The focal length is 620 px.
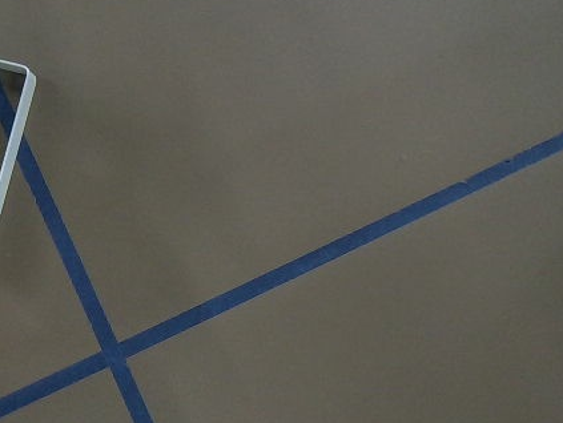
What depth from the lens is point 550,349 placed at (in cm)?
37.7

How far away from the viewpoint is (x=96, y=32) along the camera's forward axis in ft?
1.247

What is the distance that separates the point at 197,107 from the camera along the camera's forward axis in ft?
1.243

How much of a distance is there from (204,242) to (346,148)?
4.12 inches

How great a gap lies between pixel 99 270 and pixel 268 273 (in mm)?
100

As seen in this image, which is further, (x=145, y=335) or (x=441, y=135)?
(x=441, y=135)

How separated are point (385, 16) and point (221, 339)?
0.226 metres

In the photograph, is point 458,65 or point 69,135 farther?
point 458,65

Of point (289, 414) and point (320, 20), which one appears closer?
point (289, 414)

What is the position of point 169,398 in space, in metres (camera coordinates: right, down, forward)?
(-0.065, 0.108, 0.355)

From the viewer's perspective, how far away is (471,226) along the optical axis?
1.257 ft

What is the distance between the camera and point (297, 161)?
14.94 inches

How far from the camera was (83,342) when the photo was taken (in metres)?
0.355

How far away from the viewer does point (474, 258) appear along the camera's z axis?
38.1 cm

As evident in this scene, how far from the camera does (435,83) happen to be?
39.3 cm

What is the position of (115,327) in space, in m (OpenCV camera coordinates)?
(-0.097, 0.068, 0.358)

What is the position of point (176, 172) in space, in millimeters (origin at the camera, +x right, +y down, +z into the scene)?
(-64, -24, 373)

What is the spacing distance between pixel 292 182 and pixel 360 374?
0.121m

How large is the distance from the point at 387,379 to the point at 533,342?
9.1 centimetres

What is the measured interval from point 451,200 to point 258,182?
11.9cm

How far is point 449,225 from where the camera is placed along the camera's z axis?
382 mm
